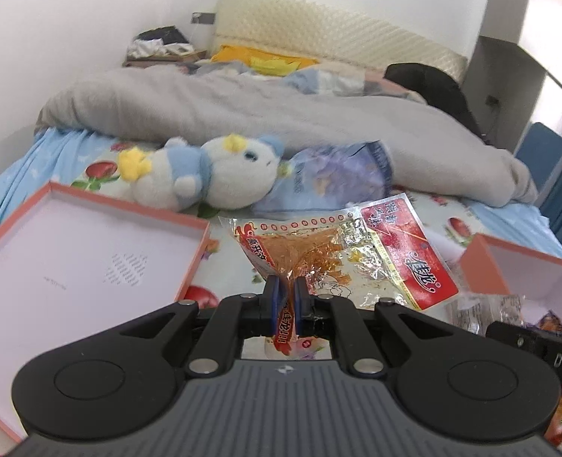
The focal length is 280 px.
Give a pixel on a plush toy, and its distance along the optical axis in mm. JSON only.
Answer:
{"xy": [205, 174], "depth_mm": 383}

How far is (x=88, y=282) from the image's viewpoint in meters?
0.280

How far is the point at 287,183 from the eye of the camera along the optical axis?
44.6 centimetres

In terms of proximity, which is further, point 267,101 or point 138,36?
point 138,36

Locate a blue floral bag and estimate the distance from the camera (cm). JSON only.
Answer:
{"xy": [336, 177], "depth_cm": 47.2}

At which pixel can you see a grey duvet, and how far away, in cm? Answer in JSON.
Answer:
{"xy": [269, 106], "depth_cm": 66.1}

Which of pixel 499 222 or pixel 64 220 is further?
pixel 499 222

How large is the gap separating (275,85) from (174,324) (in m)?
0.925

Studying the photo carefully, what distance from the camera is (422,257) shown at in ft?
0.650

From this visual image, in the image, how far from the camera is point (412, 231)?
212 millimetres

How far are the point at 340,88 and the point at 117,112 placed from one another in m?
0.751

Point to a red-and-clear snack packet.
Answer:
[343,256]

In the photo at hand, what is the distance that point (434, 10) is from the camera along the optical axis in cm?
131.2

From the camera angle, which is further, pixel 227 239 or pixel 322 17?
pixel 322 17

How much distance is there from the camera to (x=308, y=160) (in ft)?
1.522

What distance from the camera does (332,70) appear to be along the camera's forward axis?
2.998 feet

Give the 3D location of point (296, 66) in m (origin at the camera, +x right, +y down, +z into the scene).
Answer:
(0.083, -0.928, 1.409)

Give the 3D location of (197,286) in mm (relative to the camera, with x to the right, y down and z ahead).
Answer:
(-102, 71, 326)

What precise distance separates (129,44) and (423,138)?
1765 mm

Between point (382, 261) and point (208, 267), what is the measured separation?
0.232 metres

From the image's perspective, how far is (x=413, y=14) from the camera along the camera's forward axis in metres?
1.371

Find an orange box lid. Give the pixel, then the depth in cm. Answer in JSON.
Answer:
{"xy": [82, 267], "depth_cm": 29.2}
